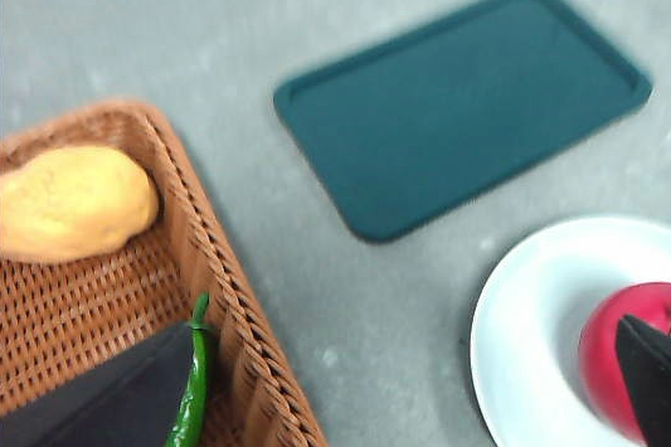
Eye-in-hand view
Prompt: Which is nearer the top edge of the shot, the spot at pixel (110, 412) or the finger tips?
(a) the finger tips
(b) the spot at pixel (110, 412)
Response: (a)

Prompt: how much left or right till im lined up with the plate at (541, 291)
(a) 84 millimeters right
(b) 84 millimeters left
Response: (a)

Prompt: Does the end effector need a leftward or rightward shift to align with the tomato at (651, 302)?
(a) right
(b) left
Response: (a)

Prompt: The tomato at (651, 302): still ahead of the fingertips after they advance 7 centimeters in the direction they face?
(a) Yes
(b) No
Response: (a)

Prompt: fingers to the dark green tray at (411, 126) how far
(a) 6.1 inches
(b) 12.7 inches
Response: (b)

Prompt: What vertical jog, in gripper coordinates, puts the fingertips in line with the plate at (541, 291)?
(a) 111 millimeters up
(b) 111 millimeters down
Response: (b)

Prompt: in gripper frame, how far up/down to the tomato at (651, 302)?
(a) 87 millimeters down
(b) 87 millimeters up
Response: (a)

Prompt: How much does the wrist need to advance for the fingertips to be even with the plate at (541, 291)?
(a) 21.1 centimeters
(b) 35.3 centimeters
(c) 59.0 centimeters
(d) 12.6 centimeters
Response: (a)

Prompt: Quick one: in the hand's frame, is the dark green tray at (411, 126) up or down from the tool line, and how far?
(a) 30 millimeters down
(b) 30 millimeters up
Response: (a)

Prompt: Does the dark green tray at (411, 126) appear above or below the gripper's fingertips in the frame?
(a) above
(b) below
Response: (a)

